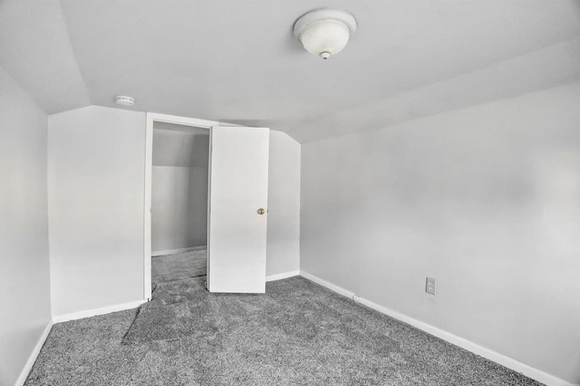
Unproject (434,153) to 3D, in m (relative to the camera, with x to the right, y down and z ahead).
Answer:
(1.21, -0.33, 2.39)

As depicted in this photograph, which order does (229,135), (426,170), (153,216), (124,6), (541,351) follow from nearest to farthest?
(124,6)
(541,351)
(426,170)
(229,135)
(153,216)

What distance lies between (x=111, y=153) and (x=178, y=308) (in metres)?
1.66

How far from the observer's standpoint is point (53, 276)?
2548 mm

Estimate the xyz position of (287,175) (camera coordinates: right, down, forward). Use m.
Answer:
(-0.03, -0.24, 3.92)

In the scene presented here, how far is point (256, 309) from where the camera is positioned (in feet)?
9.32

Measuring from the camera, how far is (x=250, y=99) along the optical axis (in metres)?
2.48

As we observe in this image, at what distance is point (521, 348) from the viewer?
73.9 inches

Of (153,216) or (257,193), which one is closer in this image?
(257,193)

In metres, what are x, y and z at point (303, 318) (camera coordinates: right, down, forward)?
(0.12, 1.16, 2.63)

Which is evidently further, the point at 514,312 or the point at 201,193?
the point at 201,193

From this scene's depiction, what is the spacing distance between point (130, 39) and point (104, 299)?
2.44m

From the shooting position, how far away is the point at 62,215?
258cm

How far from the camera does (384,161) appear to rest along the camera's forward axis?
9.22ft

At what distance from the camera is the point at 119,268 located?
286 centimetres

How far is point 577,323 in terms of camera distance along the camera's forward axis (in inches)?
65.0

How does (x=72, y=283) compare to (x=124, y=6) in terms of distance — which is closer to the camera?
(x=124, y=6)

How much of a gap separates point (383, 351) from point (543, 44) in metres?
2.14

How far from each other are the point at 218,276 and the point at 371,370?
1949 mm

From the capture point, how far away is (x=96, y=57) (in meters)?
1.69

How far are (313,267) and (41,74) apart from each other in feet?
10.5

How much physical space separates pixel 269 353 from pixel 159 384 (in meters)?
0.73

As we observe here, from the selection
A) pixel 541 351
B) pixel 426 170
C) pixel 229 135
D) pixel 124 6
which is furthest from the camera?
pixel 229 135
